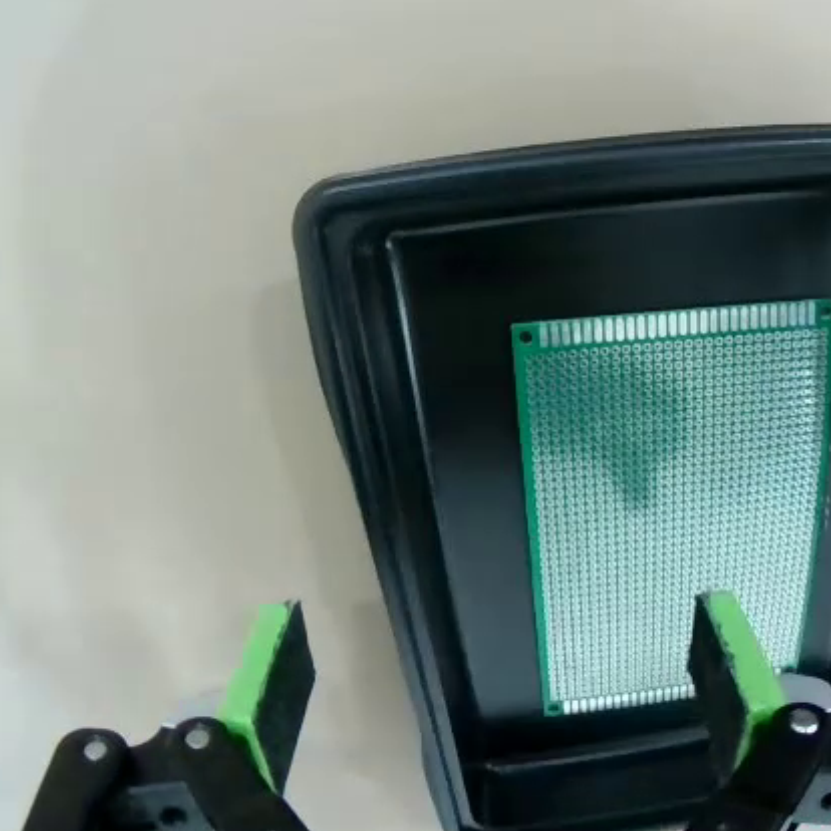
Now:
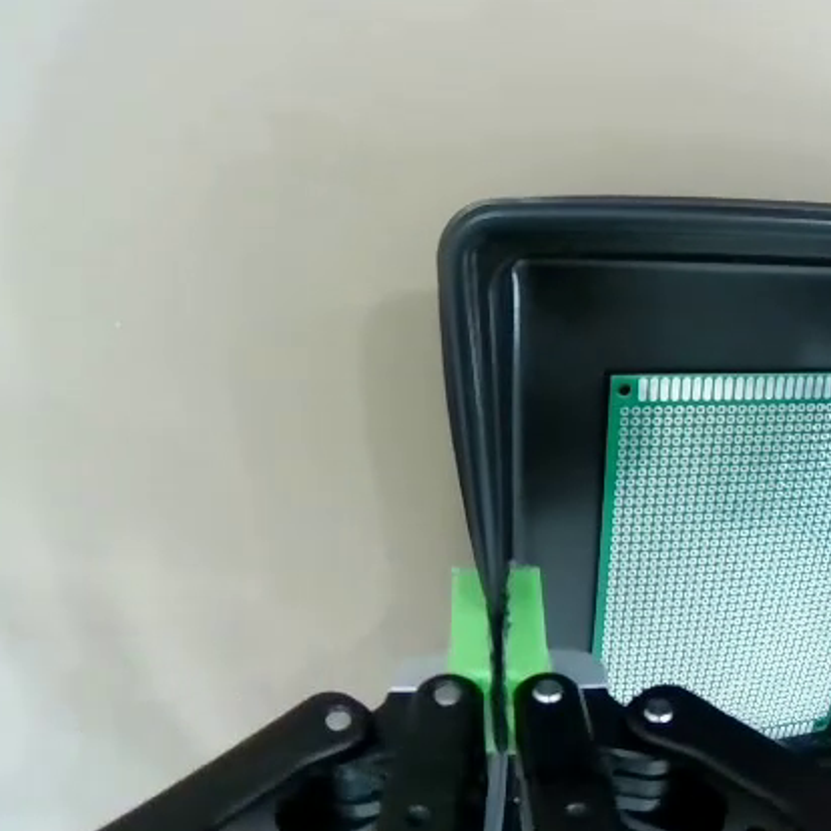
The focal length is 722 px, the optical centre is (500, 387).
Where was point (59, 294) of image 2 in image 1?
[9, 274]
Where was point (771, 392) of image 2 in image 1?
[676, 328]
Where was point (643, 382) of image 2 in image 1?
[543, 328]
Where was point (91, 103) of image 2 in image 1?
[32, 98]
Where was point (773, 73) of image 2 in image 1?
[659, 21]
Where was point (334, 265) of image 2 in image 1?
[249, 231]
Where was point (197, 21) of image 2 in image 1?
[121, 17]
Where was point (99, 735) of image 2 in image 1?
[67, 707]
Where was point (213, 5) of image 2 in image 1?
[135, 1]
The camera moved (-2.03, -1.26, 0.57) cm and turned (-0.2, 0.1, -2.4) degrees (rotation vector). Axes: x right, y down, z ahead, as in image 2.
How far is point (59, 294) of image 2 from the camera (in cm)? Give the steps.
Same point in image 1: (9, 274)
Lens distortion: too large to triangulate
Estimated depth ≈ 14.6 cm
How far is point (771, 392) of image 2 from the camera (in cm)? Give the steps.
Same point in image 1: (676, 328)
Lens distortion: too large to triangulate
Estimated depth ≈ 14.7 cm
